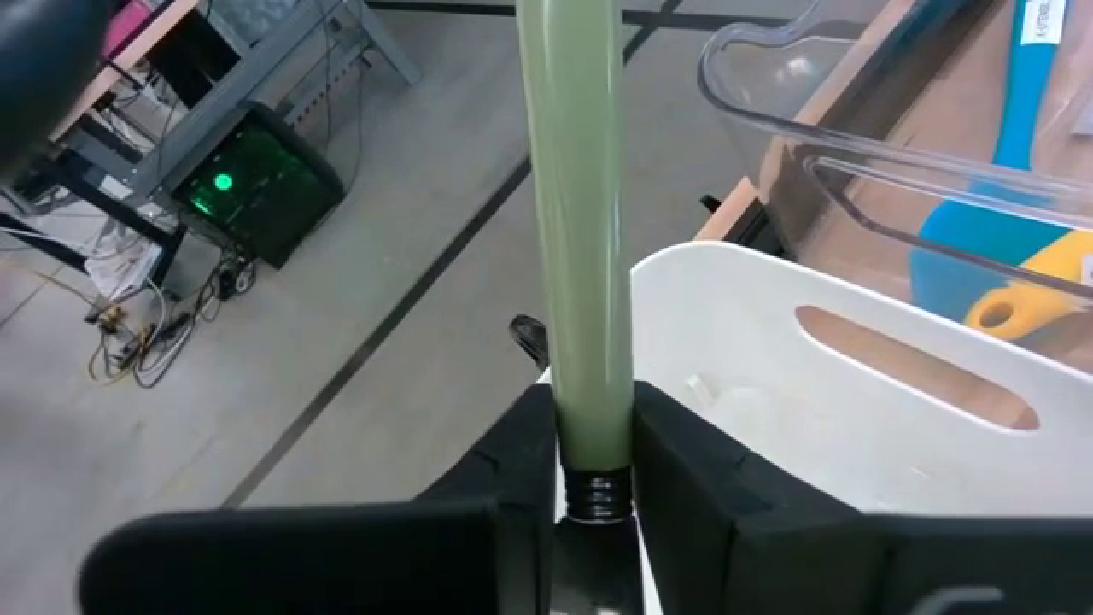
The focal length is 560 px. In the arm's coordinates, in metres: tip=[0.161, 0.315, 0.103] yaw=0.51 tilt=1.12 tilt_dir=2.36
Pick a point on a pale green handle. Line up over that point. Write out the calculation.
Pale green handle: at (576, 224)
Where the gripper would land: (601, 409)
Offset right in the picture ≈ 0.016 m (measured parallel to the ground, though from here the point appears left of the landing spot)
Offset up in the picture ≈ 0.007 m
Picture right, in the arm's axes = (cos(yaw), sin(yaw)) = (cos(0.51), sin(0.51)) = (0.873, 0.488)
Picture up, in the arm's axes = (-sin(yaw), cos(yaw)) = (-0.488, 0.873)
Move = offset right × picture right + offset up × picture up = 0.016 × (0.873, 0.488) + 0.007 × (-0.488, 0.873) = (0.011, 0.014) m
Goal = tip + move = (0.161, 0.315) + (0.011, 0.014) = (0.172, 0.329) m
Distance to move = √(0.011² + 0.014²) = 0.018 m
Lined up to begin with (within 0.02 m)? 0.018 < 0.02, so yes
